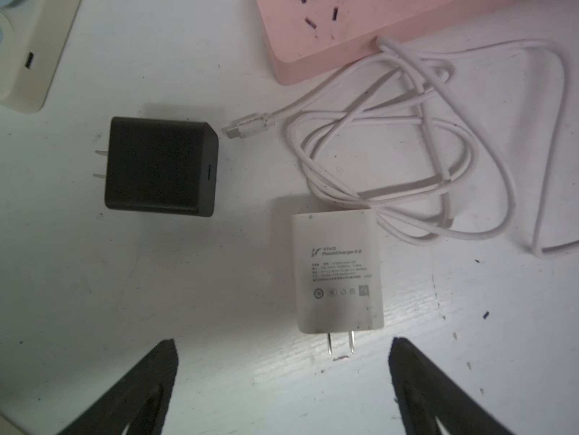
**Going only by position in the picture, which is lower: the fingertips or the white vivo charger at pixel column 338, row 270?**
The fingertips.

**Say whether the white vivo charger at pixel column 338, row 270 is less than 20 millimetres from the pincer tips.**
No.

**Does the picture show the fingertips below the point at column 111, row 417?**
No.

